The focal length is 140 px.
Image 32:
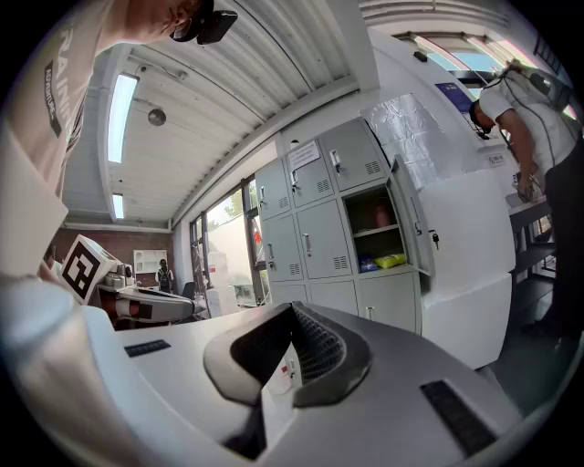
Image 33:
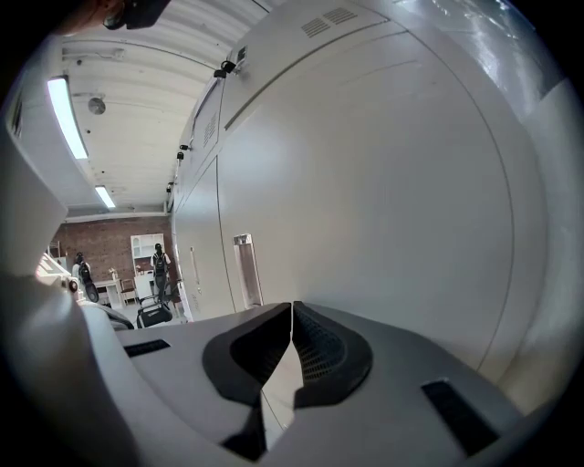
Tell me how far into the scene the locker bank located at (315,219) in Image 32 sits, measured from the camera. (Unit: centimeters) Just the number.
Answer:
80.0
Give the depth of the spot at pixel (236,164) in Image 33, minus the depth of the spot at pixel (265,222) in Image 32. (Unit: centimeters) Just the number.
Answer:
-83.7
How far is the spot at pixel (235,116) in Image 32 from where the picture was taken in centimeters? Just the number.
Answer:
137.1
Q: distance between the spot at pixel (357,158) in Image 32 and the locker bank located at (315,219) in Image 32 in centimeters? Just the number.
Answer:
42.9
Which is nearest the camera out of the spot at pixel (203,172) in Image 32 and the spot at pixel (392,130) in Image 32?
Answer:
spot at pixel (392,130) in Image 32
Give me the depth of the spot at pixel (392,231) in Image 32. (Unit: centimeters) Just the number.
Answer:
79.5
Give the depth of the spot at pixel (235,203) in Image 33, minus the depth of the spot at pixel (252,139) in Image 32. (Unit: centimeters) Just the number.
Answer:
-149.4
